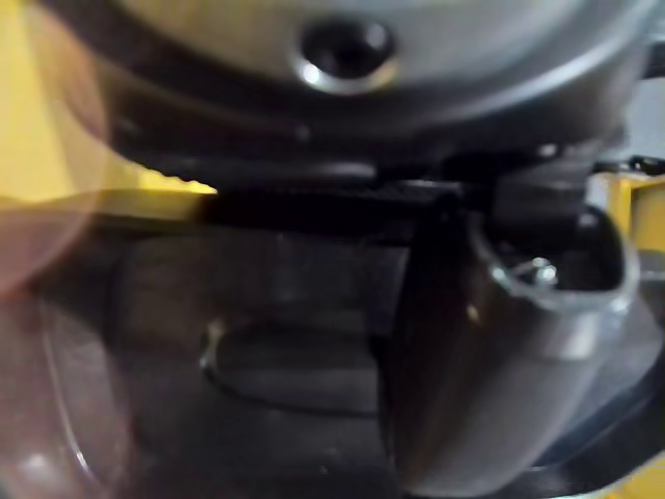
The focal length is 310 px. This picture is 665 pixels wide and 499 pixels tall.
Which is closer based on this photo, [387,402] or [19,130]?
[387,402]

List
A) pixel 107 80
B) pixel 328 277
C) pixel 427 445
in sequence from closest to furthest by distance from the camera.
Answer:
pixel 107 80, pixel 427 445, pixel 328 277

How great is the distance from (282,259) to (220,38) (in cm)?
6.7

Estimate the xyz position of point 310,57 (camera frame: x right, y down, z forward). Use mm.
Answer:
(-5, -28, 42)

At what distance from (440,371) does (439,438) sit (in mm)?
17

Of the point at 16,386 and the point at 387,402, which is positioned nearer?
the point at 387,402

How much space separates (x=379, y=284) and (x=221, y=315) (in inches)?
2.27

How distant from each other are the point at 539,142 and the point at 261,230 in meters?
0.074

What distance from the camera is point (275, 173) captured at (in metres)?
0.055

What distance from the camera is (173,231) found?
0.098 metres

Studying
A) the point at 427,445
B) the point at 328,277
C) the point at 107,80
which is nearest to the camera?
the point at 107,80

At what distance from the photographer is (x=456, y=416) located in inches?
2.44

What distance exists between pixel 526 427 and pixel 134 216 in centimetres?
11.6

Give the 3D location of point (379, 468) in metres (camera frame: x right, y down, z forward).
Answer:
(0.015, 0.089, 0.137)

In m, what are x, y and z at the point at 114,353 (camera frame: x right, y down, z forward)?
(-0.087, 0.034, 0.117)

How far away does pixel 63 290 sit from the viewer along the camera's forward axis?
107 millimetres

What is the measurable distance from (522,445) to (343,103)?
7.2 cm

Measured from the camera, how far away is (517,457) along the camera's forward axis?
2.60 inches

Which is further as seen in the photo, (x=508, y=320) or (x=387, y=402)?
(x=387, y=402)

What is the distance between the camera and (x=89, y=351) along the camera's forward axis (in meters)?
0.118

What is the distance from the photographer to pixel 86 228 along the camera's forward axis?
9.8cm

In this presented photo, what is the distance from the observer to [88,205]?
0.097m

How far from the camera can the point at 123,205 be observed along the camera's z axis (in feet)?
0.325
